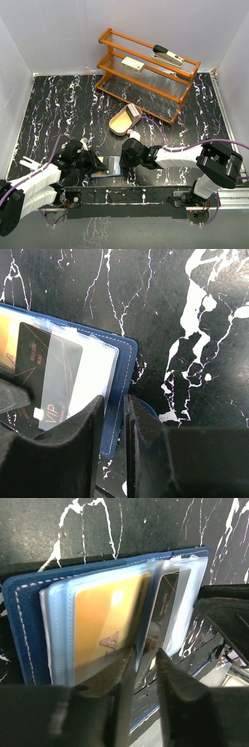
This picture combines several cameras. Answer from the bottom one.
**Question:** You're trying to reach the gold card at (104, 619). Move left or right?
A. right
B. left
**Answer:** B.

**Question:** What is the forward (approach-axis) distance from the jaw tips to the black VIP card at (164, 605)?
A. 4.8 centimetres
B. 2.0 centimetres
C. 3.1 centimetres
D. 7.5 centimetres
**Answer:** B.

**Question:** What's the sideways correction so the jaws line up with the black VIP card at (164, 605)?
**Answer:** 1.4 centimetres to the right

